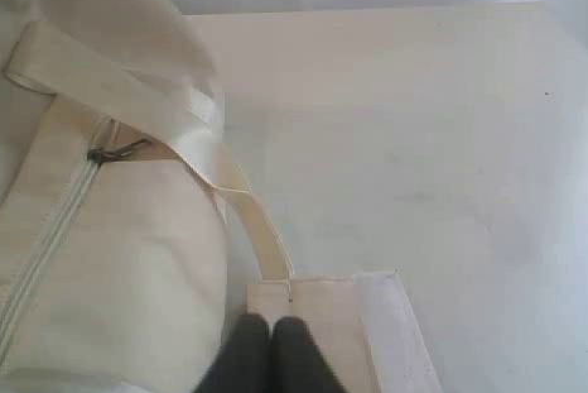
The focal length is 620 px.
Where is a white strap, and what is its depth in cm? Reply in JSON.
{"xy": [49, 62], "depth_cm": 34.7}
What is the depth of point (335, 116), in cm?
50.4
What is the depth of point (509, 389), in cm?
28.8
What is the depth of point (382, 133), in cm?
47.8
